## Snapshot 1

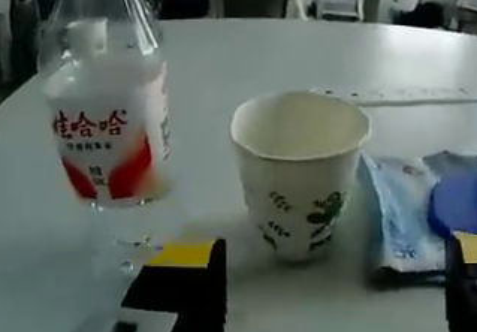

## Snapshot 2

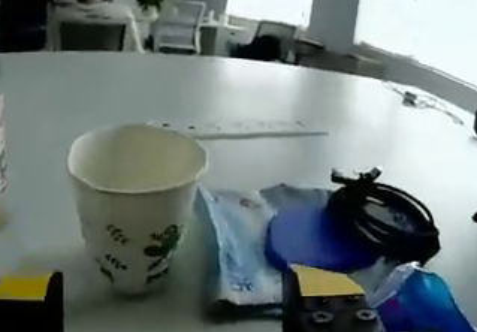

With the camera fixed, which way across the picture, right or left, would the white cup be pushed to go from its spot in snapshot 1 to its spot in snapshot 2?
left
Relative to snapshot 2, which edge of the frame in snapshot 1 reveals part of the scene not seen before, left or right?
left
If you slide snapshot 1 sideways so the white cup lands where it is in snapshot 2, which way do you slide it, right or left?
left
